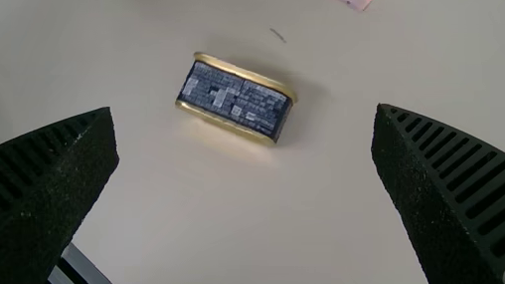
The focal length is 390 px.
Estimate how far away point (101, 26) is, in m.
0.427
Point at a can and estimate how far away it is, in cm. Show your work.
Position in the image: (238, 100)
Opposite edges: (186, 79), (285, 119)
Apparent span = sqrt((285 - 186)^2 + (119 - 79)^2) = 107 px
Physical span ≈ 9.3 cm
Depth = focal length * physical span / apparent span = 390 * 9.3 / 107 = 33.9 cm
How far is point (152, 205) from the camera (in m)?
0.367
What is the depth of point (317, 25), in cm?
40.6
